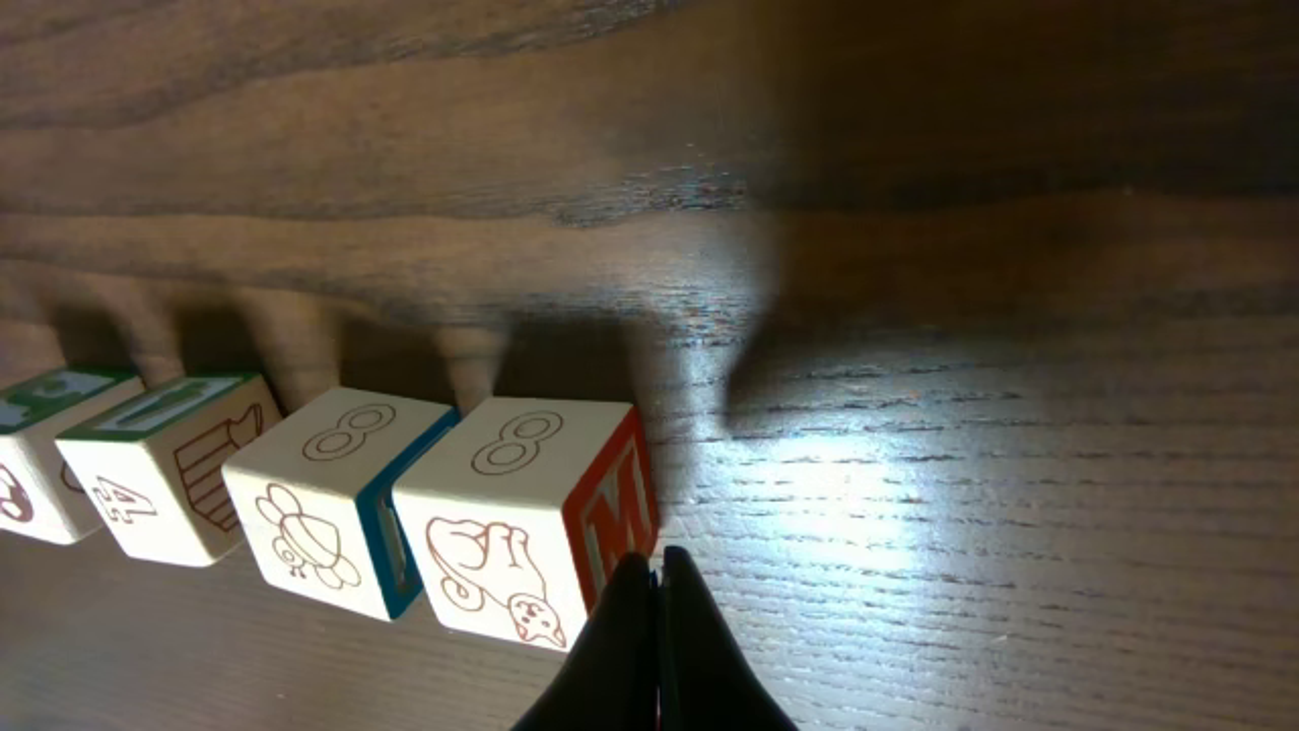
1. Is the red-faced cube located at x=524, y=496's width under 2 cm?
no
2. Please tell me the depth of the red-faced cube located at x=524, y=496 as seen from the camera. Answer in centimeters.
9.3
